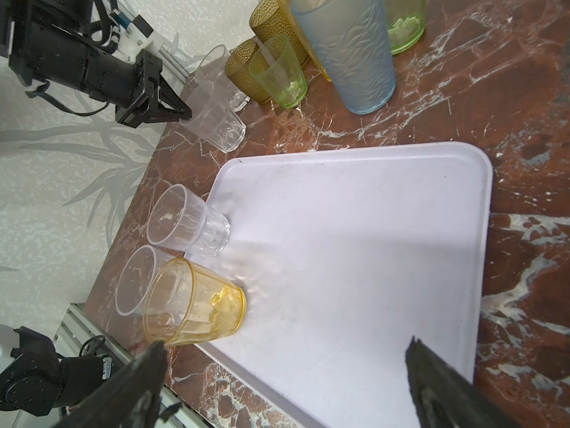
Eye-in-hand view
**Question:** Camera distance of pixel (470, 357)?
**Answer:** roughly 16.9 centimetres

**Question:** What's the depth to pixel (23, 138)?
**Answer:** roughly 55.2 centimetres

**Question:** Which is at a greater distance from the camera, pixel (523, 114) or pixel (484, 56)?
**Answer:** pixel (484, 56)

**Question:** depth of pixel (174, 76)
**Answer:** roughly 81.7 centimetres

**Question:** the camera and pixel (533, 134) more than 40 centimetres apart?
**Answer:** no

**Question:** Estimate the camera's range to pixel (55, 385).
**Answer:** roughly 32.7 centimetres

